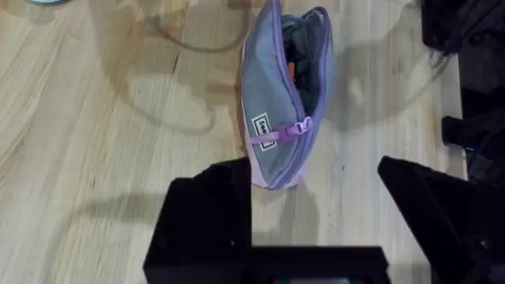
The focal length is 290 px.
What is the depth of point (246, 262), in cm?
9.2
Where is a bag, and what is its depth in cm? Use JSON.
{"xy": [275, 94], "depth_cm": 30.2}
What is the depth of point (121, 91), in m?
0.353
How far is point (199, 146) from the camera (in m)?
0.356
